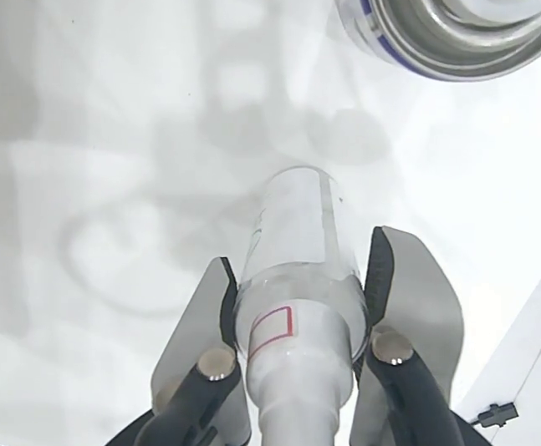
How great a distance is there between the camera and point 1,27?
176 millimetres

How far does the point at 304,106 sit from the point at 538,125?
106 mm

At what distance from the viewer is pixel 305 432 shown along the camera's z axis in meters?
0.074

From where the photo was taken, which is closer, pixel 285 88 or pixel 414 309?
pixel 414 309

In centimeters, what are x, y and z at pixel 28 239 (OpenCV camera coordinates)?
(-12.7, 0.9, 22.4)

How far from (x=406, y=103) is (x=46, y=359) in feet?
0.851

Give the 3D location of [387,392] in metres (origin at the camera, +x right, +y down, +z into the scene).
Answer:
(0.022, 0.032, 0.074)

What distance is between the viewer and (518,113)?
0.548 feet

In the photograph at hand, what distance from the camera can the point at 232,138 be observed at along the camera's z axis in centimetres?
18.7

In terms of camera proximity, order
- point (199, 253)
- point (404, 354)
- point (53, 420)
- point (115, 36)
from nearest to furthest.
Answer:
point (404, 354), point (115, 36), point (199, 253), point (53, 420)

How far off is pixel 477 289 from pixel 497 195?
0.056m

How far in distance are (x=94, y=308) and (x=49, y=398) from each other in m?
0.094

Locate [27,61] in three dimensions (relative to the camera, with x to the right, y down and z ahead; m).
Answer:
(-0.104, -0.068, 0.182)

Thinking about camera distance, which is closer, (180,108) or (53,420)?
(180,108)

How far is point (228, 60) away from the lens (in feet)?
0.565

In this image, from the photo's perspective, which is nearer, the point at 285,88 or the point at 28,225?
the point at 285,88

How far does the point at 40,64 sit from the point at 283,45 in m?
0.104

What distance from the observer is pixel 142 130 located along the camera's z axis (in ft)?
0.624

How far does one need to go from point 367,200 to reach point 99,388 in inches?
8.39

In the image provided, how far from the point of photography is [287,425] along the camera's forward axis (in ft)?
0.247

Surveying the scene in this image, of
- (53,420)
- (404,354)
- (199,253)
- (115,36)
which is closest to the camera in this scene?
(404,354)

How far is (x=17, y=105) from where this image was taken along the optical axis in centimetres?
19.1

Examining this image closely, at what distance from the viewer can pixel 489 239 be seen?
7.69 inches
